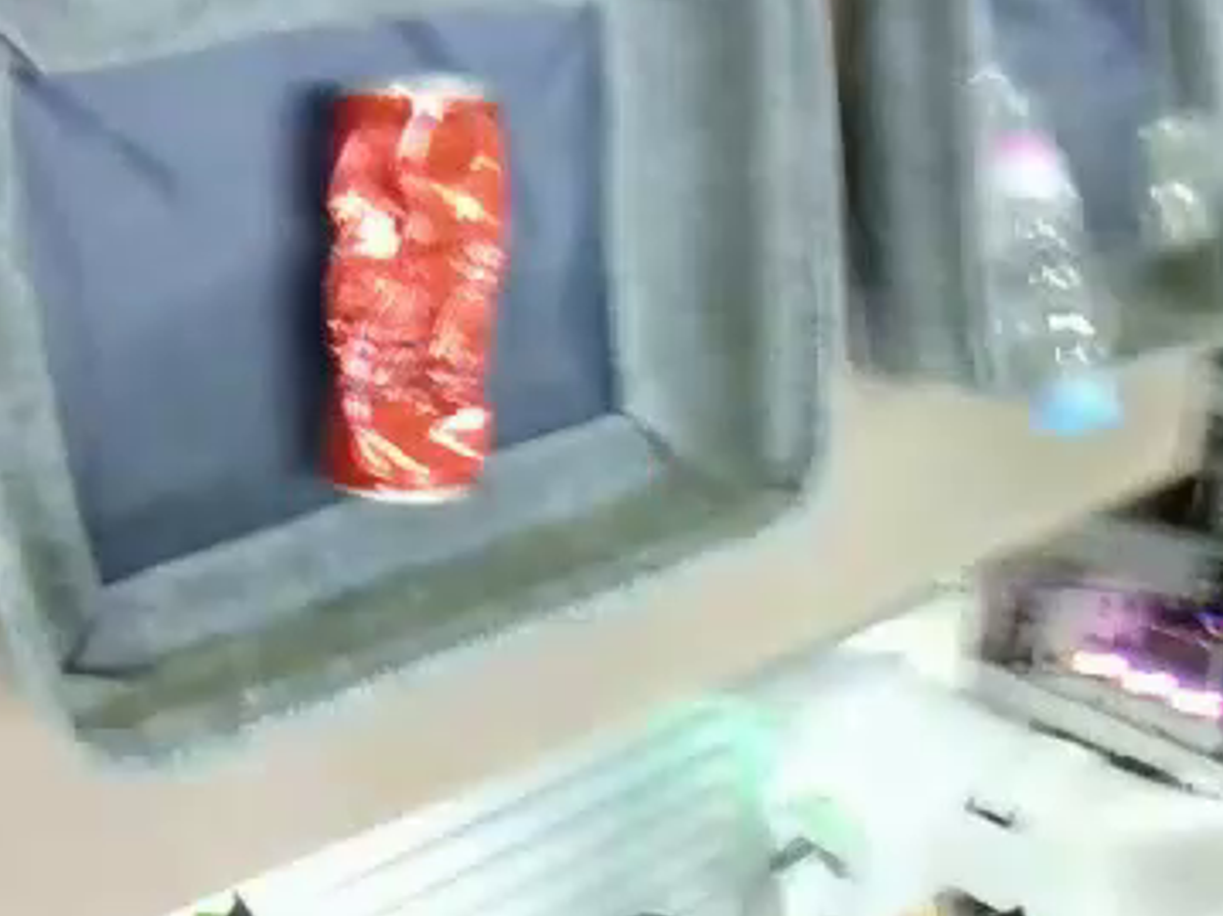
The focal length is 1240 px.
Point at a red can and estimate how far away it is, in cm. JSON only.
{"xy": [417, 287], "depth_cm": 35.6}
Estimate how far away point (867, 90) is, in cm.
46.5
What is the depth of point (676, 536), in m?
0.430
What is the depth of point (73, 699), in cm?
34.0
